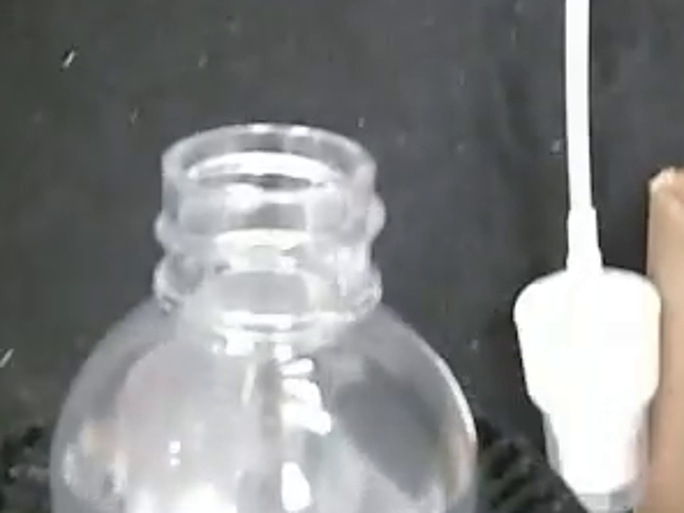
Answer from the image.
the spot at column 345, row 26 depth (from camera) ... 17 cm
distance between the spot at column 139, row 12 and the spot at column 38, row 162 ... 3 cm
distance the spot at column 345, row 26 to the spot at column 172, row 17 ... 3 cm
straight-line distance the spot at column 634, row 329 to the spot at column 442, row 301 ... 3 cm
